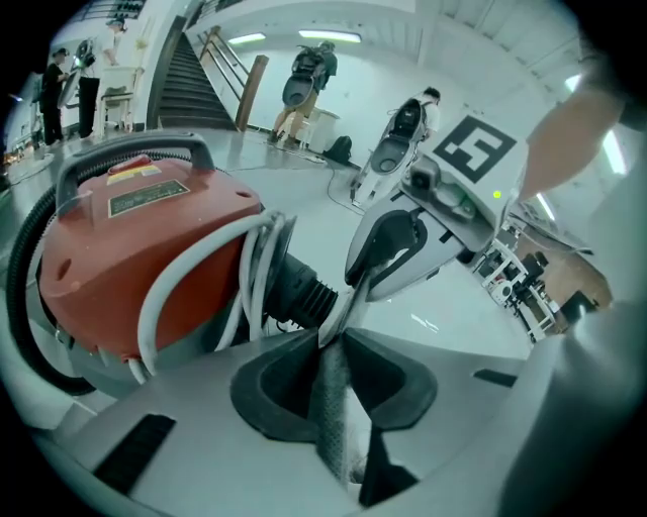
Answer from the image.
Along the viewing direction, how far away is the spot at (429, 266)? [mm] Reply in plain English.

Maybe 116 mm.

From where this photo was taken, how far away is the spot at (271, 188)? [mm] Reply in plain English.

It's 773 mm away.

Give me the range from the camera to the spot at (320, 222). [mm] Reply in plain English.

Roughly 1126 mm from the viewpoint.

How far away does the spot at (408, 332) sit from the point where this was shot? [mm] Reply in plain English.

Estimated at 670 mm.

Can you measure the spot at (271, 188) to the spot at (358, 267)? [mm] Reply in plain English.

~806 mm

